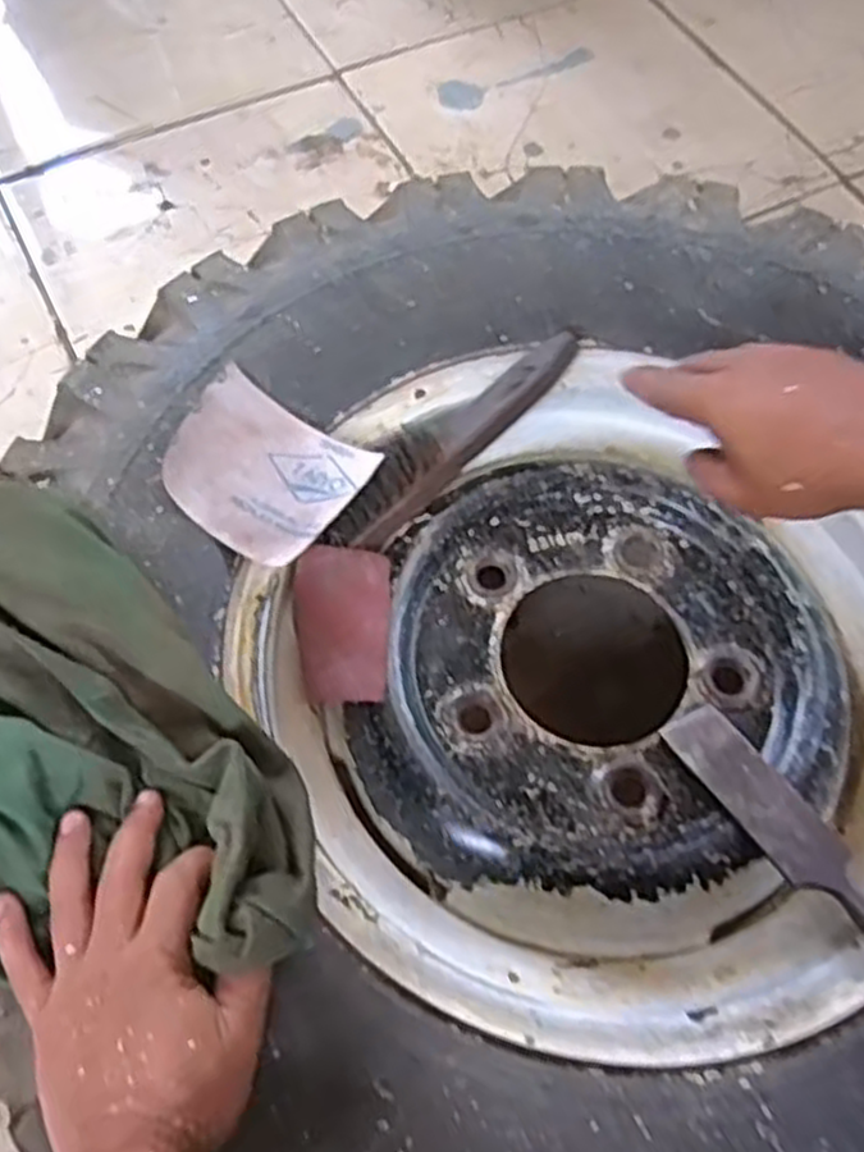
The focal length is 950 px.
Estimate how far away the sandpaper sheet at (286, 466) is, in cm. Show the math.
Opposite edges: (180, 422), (338, 516)
True size ~ 11.4 cm
Apparent size = sqrt((338 - 180)**2 + (516 - 422)**2) = 184 px
Depth = focal length * true size / apparent size = 950 * 11.4 / 184 = 58.9 cm
